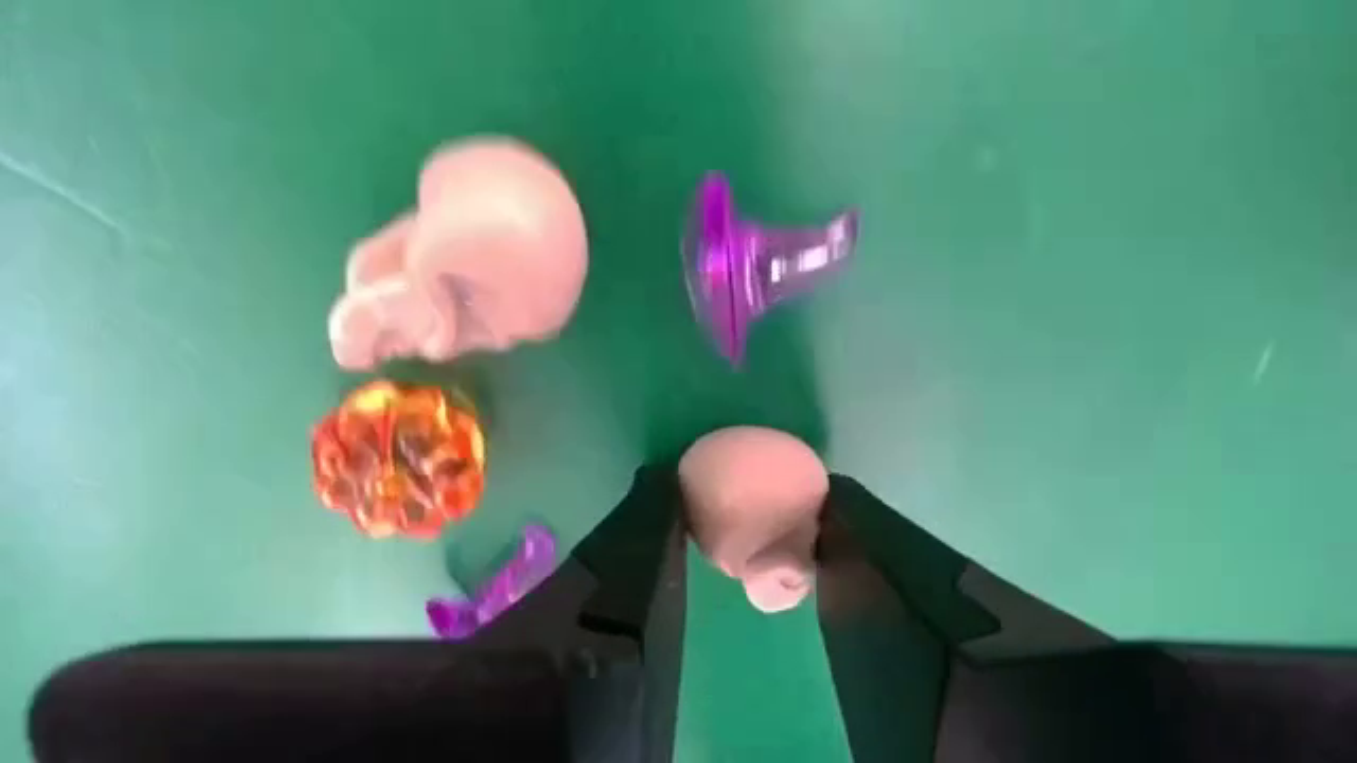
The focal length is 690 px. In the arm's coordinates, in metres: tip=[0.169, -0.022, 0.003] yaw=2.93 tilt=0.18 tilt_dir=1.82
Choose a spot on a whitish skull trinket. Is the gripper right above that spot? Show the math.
Whitish skull trinket: at (751, 503)
Spot straight below the gripper: (747, 500)
Offset right in the picture ≈ -0.003 m
Offset up in the picture ≈ 0.014 m
Picture right, in the arm's axes = (cos(yaw), sin(yaw)) = (cos(2.93), sin(2.93)) = (-0.978, 0.210)
Picture up, in the arm's axes = (-sin(yaw), cos(yaw)) = (-0.210, -0.978)
Move = offset right × picture right + offset up × picture up = -0.003 × (-0.978, 0.210) + 0.014 × (-0.210, -0.978) = (0.000, -0.014) m
New position = tip + move = (0.169, -0.022) + (0.000, -0.014) = (0.169, -0.036) m
Length of the move = √(0.000² + (-0.014)²) = 0.014 m
Lined up (within 0.02 m)? 0.014 < 0.02, so yes
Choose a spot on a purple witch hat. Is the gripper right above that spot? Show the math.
Purple witch hat: at (755, 259)
Spot straight below the gripper: (747, 500)
Offset right in the picture ≈ -0.002 m
Offset up in the picture ≈ 0.043 m
Picture right, in the arm's axes = (cos(yaw), sin(yaw)) = (cos(2.93), sin(2.93)) = (-0.978, 0.210)
Picture up, in the arm's axes = (-sin(yaw), cos(yaw)) = (-0.210, -0.978)
Move = offset right × picture right + offset up × picture up = -0.002 × (-0.978, 0.210) + 0.043 × (-0.210, -0.978) = (-0.007, -0.042) m
New position = tip + move = (0.169, -0.022) + (-0.007, -0.042) = (0.162, -0.064) m
Length of the move = √((-0.007)² + (-0.042)²) = 0.043 m
Lined up (within 0.02 m)? 0.043 ≥ 0.02, so no
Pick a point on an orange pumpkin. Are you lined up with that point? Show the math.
Orange pumpkin: at (397, 454)
Spot straight below the gripper: (747, 500)
Offset right in the picture ≈ -0.046 m
Offset up in the picture ≈ 0.021 m
Picture right, in the arm's axes = (cos(yaw), sin(yaw)) = (cos(2.93), sin(2.93)) = (-0.978, 0.210)
Picture up, in the arm's axes = (-sin(yaw), cos(yaw)) = (-0.210, -0.978)
Move = offset right × picture right + offset up × picture up = -0.046 × (-0.978, 0.210) + 0.021 × (-0.210, -0.978) = (0.041, -0.030) m
New position = tip + move = (0.169, -0.022) + (0.041, -0.030) = (0.210, -0.052) m
Length of the move = √(0.041² + (-0.030)²) = 0.051 m
Lined up (within 0.02 m)? 0.051 ≥ 0.02, so no
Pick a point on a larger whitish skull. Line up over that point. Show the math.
Larger whitish skull: at (471, 253)
Spot straight below the gripper: (747, 500)
Offset right in the picture ≈ -0.033 m
Offset up in the picture ≈ 0.046 m
Picture right, in the arm's axes = (cos(yaw), sin(yaw)) = (cos(2.93), sin(2.93)) = (-0.978, 0.210)
Picture up, in the arm's axes = (-sin(yaw), cos(yaw)) = (-0.210, -0.978)
Move = offset right × picture right + offset up × picture up = -0.033 × (-0.978, 0.210) + 0.046 × (-0.210, -0.978) = (0.023, -0.052) m
New position = tip + move = (0.169, -0.022) + (0.023, -0.052) = (0.192, -0.074) m
Length of the move = √(0.023² + (-0.052)²) = 0.057 m
Lined up to begin with (within 0.02 m)? 0.057 ≥ 0.02, so no
